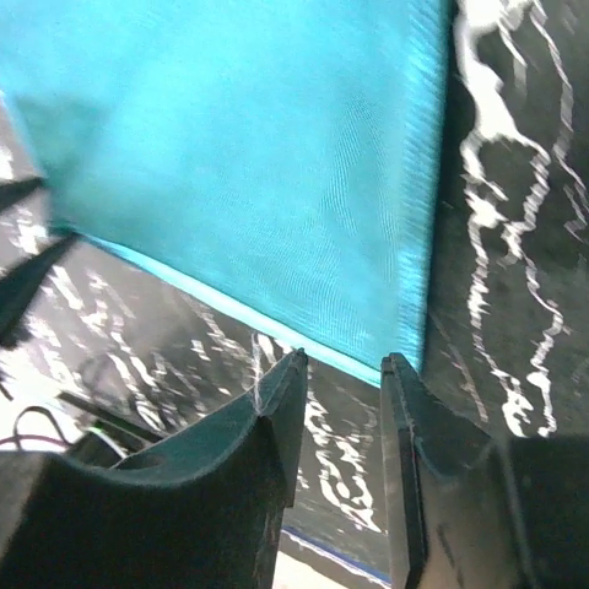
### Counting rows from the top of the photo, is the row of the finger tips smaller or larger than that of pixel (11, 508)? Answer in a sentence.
The row number is smaller for the finger tips.

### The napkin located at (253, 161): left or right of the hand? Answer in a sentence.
Aligning the TCP with the napkin located at (253, 161) requires a shift to the left.

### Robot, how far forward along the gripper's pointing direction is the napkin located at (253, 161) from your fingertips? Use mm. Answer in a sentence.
Along where the gripper points, the separation between its tips and the napkin located at (253, 161) is 89 millimetres.

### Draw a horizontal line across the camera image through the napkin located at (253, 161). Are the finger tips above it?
No.

